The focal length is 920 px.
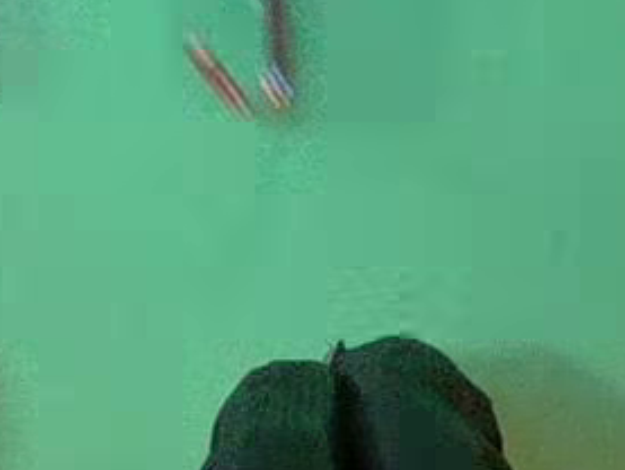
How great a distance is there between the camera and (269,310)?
14.9 cm

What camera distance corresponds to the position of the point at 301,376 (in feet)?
0.302

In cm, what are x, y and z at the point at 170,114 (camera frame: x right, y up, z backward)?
(-2.3, 1.9, -14.9)

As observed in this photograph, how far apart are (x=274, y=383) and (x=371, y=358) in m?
0.014

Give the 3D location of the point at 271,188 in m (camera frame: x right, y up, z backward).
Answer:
(-0.006, 0.007, -0.139)

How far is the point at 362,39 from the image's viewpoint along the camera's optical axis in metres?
0.121

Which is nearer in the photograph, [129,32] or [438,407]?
[438,407]

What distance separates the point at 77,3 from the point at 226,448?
10.4 centimetres

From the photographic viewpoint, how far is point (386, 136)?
122 mm

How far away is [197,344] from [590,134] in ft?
0.282

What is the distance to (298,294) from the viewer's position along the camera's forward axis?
0.143 meters

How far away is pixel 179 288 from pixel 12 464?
11.2 centimetres

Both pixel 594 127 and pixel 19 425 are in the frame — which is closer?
pixel 594 127

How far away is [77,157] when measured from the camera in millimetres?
171

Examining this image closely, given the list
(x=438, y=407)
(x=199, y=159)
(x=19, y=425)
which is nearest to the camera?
(x=438, y=407)

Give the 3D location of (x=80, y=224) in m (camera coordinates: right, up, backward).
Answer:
(-0.046, 0.002, -0.179)

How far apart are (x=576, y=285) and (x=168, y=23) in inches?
2.90

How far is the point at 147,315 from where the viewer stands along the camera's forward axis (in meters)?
0.174

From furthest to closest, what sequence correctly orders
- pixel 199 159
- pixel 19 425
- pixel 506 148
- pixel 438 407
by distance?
pixel 19 425 → pixel 199 159 → pixel 506 148 → pixel 438 407

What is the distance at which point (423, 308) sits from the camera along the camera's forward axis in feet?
0.418

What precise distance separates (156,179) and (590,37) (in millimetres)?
80

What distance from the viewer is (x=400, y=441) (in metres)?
0.076
